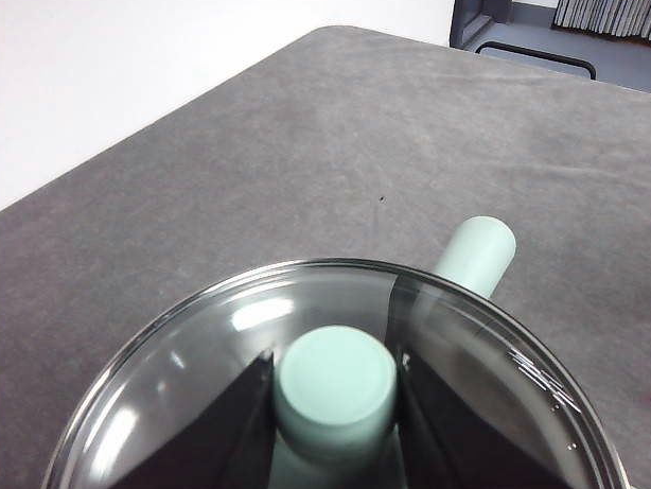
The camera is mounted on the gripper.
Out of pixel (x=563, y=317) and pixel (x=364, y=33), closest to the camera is pixel (x=563, y=317).
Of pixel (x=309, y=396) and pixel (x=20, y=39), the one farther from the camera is pixel (x=20, y=39).
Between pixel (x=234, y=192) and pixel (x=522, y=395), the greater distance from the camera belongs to pixel (x=234, y=192).
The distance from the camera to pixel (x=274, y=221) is 433 mm.
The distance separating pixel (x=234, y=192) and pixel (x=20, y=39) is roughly 214 mm.
